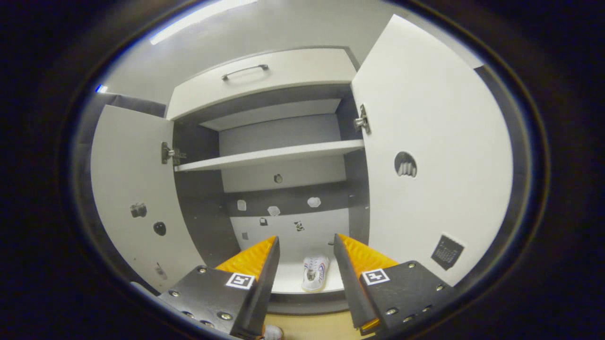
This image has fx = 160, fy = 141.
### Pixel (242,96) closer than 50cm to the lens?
yes

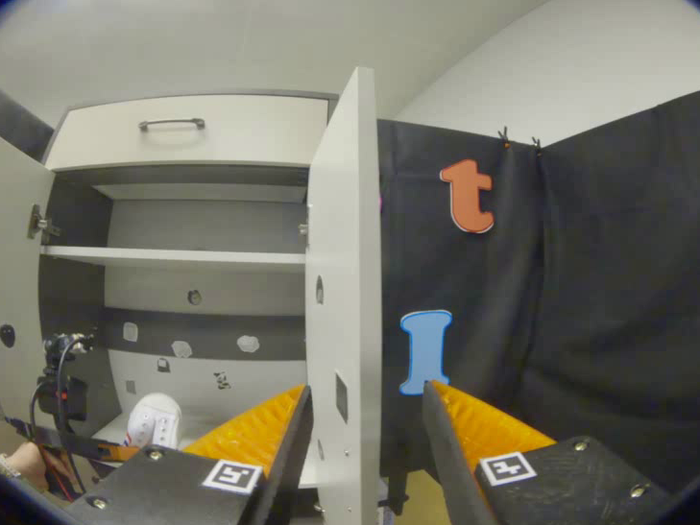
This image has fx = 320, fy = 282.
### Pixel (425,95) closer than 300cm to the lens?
yes

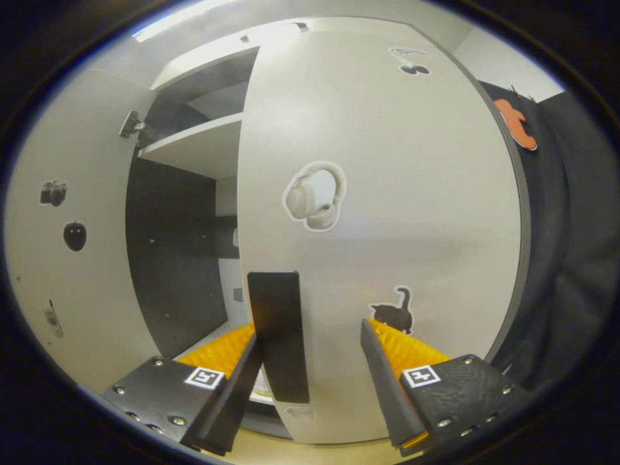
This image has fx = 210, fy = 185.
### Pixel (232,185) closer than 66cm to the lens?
yes

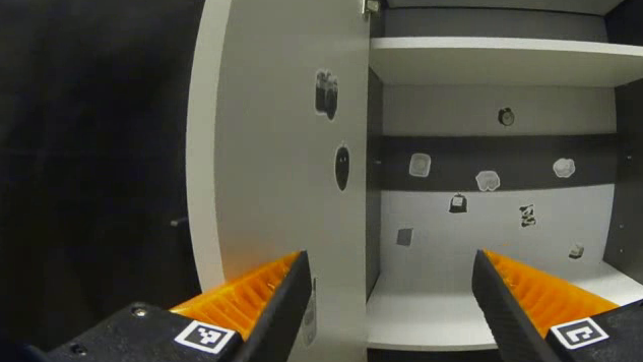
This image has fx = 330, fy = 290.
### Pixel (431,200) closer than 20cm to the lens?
no

